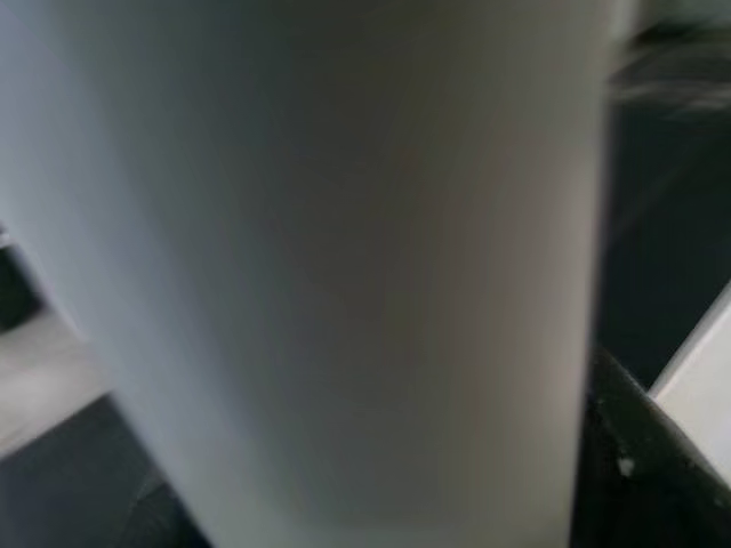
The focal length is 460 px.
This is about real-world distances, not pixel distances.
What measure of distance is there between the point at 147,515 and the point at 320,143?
48 mm

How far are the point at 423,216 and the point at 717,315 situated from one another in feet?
0.888

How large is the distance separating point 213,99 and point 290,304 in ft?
0.071

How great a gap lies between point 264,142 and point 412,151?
1.4cm

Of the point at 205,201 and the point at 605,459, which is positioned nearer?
the point at 205,201

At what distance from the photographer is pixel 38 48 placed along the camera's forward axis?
35mm

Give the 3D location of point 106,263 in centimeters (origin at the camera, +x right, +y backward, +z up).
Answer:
(-2.3, -4.1, 0.1)

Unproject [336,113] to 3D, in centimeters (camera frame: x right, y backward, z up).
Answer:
(-0.3, -4.4, 1.5)

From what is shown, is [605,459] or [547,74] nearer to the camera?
[547,74]

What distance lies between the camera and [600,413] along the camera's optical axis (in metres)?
0.060

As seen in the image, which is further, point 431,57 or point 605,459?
point 605,459

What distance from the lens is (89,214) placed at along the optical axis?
40 millimetres

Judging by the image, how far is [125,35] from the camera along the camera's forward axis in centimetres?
3.4

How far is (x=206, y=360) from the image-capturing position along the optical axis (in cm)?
4.3

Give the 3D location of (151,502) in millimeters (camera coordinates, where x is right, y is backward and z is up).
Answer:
(-26, -55, -28)

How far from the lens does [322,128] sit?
0.045 meters

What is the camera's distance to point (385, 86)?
4.2cm

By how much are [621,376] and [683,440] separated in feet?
0.041

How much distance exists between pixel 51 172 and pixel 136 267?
0.035 ft

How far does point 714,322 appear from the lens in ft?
0.794

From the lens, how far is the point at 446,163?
0.147 ft
